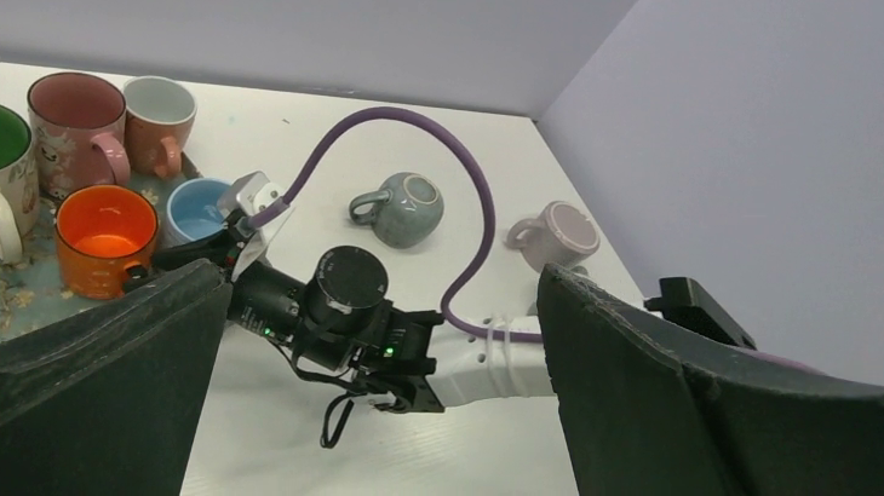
Between the handle at x=5, y=242 and the round grey mug at x=405, y=214, the one more in the foreground is the handle.
A string stretched from the handle at x=5, y=242 to the round grey mug at x=405, y=214 would measure 42.7 cm.
The real width of the round grey mug at x=405, y=214 is roughly 10.5 cm.
